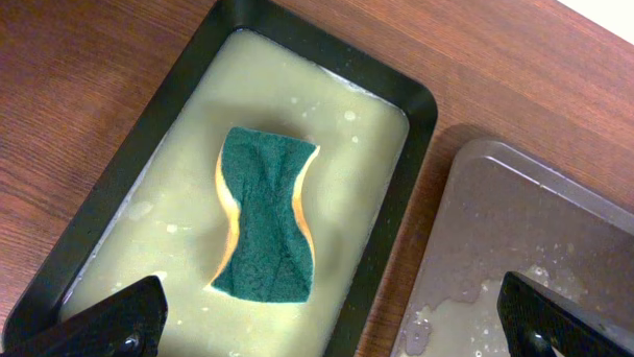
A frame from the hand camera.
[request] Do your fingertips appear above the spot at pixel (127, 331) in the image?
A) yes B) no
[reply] A
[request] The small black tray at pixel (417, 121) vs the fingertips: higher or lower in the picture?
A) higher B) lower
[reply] A
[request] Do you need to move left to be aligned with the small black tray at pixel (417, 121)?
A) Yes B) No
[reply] B
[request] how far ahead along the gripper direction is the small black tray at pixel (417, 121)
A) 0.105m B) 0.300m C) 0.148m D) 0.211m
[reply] D
